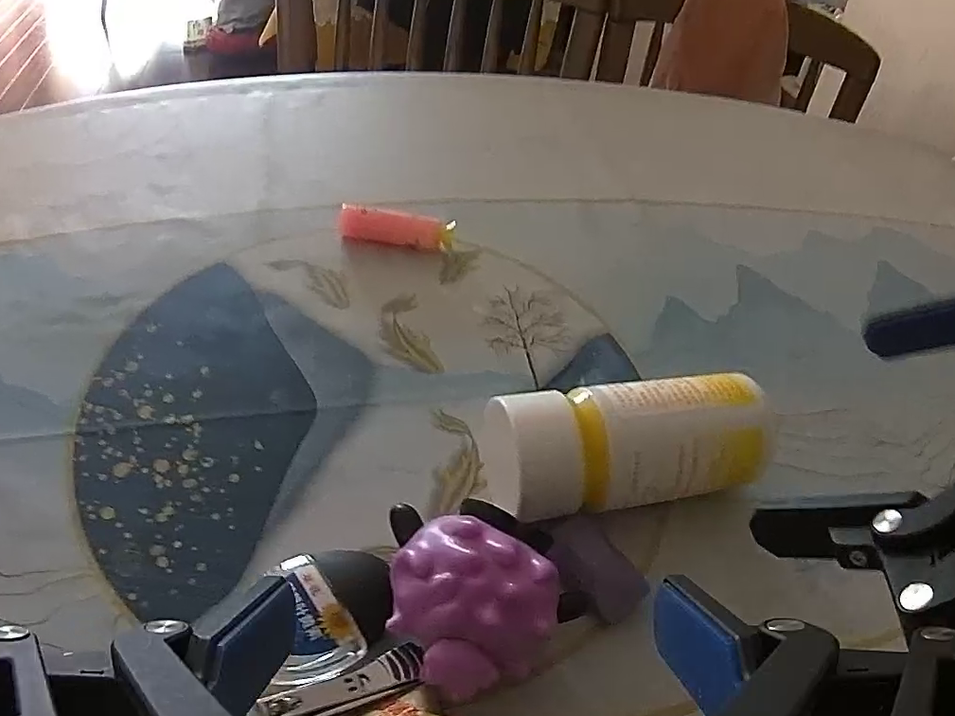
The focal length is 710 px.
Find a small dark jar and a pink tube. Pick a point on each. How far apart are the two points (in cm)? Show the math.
Small dark jar: at (333, 602), depth ≈ 20.7 cm
Pink tube: at (390, 228), depth ≈ 33.9 cm
Difference in the image plane ≈ 14.9 cm
Depth difference = 33.9 − 20.7 = 13.2 cm
Total distance = √(difference in the image plane² + depth difference²) = √(14.9² + 13.2²) = 19.9 cm
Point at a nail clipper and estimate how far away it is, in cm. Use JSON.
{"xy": [333, 697], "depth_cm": 19.7}
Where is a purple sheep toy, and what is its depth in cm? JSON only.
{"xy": [475, 602], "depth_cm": 18.5}
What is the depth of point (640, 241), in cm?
37.9
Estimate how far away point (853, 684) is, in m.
0.086
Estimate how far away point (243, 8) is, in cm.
194.4
